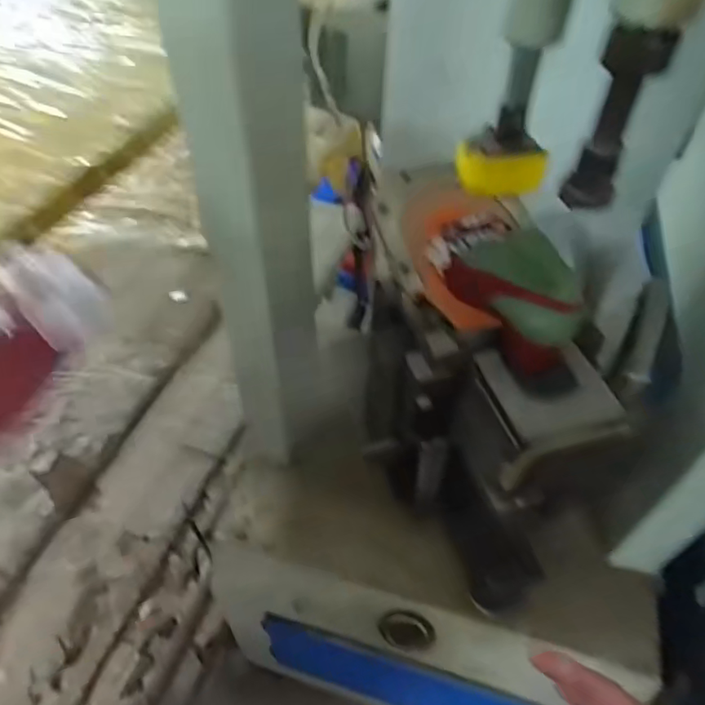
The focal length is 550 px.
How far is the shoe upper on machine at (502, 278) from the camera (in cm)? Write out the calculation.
Edge pixels: (405, 206), (575, 335)
True span ≈ 25.6 cm
Span in the image = √((575 − 405)² + (335 − 206)²) = 213 px
Distance from the camera = focal length × true span / span in the image = 550 × 25.6 / 213 = 66.1 cm
